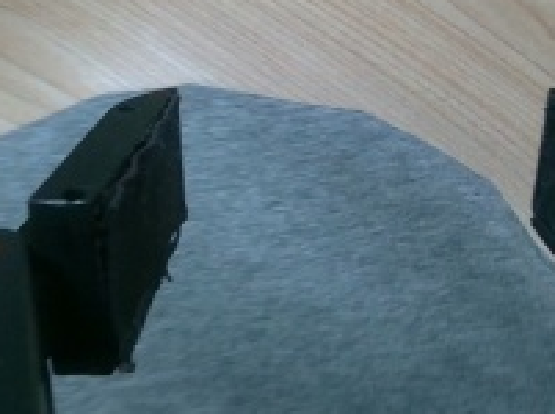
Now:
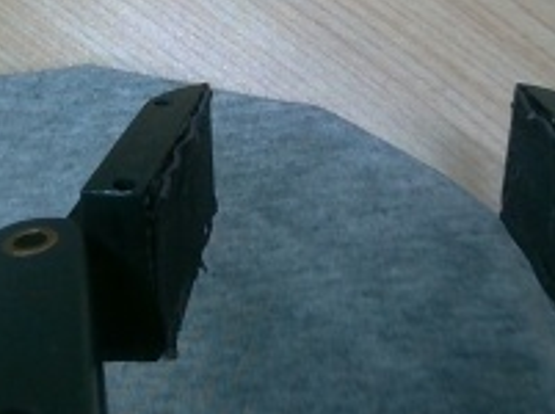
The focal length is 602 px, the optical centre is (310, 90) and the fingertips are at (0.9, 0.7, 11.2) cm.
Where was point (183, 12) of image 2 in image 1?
[253, 45]
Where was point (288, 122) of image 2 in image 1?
[340, 123]
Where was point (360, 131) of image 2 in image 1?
[392, 128]
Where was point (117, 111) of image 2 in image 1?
[215, 116]
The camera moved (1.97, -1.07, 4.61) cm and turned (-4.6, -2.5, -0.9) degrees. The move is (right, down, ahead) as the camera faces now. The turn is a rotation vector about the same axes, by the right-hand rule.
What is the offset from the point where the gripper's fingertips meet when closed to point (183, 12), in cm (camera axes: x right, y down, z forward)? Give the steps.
Match in image 1: (253, 45)
Lens distortion: small
Without the rotation = (253, 45) rotated by (4.6, 2.5, 0.9) degrees = (280, -4)
Shift in x = 280 - 183 = 97 px
Pixels from centre = 280 - 310 = -30 px
Depth = (focal length × move right - pixels from centre × move ahead) / shift = (602 × 1.97 - (-30) × 4.61) / 97 = (1185.94 - (-138.3)) / 97 = 1324.24 / 97 = 13.7 cm
Right of the camera = (x - centre x) × depth / focal length = (183 - 310) × 13.7 / 602 = -2.9 cm
Down from the camera = (y - centre y) × depth / focal length = (12 - 90) × 13.7 / 602 = -1.8 cm
Offset = (right, down, depth) - fingertips = (-2.9, -1.8, 13.7) - (0.9, 0.7, 11.2) = (-3.8, -2.5, 2.5) cm
If I closed now, would that point be between the fingertips? no
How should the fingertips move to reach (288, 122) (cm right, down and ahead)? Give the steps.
Match in image 1: (340, 123)
Lens distortion: small
Without the rotation = (340, 123) rotated by (4.6, 2.5, 0.9) degrees = (366, 75)
Shift in x = 366 - 288 = 78 px
Pixels from centre = 366 - 310 = 56 px
Depth = (focal length × move right - pixels from centre × move ahead) / shift = (602 × 1.97 - 56 × 4.61) / 78 = (1185.94 - 258.16) / 78 = 927.78 / 78 = 11.9 cm
Right of the camera = (x - centre x) × depth / focal length = (288 - 310) × 11.9 / 602 = -0.4 cm
Down from the camera = (y - centre y) × depth / focal length = (122 - 90) × 11.9 / 602 = 0.6 cm
Offset = (right, down, depth) - fingertips = (-0.4, 0.6, 11.9) - (0.9, 0.7, 11.2) = (-1.3, -0.1, 0.7) cm
If I closed now, would that point be between the fingertips? maybe
